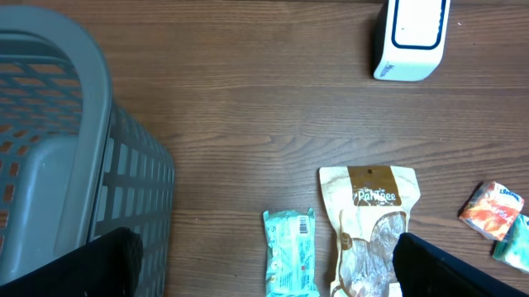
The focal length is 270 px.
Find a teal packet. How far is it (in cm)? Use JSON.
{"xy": [289, 225], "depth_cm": 39.5}
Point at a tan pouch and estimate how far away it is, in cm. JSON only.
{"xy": [372, 193], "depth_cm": 39.0}
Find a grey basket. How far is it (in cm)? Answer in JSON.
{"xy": [87, 168], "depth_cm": 13.1}
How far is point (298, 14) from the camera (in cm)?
48.1
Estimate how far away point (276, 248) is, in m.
0.388
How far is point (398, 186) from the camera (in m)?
0.399
